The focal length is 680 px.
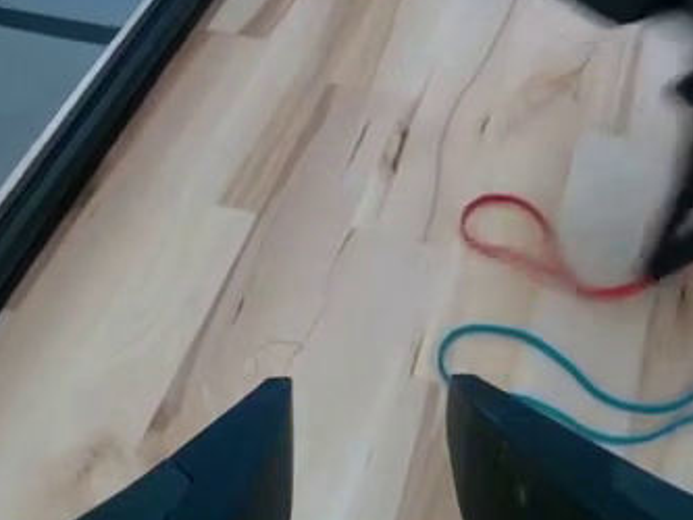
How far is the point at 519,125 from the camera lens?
338 millimetres

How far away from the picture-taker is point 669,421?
25.1cm

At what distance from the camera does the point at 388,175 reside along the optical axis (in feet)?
1.07

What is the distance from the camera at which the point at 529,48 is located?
367 mm

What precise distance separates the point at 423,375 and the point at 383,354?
18 millimetres

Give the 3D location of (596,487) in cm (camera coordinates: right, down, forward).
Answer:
(2.5, 2.3, 6.9)

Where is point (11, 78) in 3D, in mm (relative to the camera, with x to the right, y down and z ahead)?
(-850, -461, 1682)

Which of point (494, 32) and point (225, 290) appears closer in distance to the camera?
point (225, 290)

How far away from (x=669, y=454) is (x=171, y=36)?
32.6 centimetres

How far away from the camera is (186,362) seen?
0.920ft

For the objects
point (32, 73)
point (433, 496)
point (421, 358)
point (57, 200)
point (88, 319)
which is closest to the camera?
point (433, 496)

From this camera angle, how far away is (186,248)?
0.31 m

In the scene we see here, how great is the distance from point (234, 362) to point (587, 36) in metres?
0.26

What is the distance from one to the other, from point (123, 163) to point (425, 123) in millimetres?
156

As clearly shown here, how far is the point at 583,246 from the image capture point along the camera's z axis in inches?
11.66

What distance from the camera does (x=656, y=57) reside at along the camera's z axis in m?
0.35

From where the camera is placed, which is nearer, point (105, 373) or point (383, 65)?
point (105, 373)

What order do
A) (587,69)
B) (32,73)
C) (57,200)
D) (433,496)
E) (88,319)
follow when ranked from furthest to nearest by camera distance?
(32,73), (587,69), (57,200), (88,319), (433,496)

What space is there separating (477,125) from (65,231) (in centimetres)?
21.0

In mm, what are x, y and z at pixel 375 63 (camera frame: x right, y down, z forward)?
(15, -106, 372)

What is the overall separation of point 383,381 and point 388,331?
0.073 feet

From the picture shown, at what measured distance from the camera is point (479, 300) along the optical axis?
28.6 centimetres

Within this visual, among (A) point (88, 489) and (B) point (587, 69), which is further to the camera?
(B) point (587, 69)
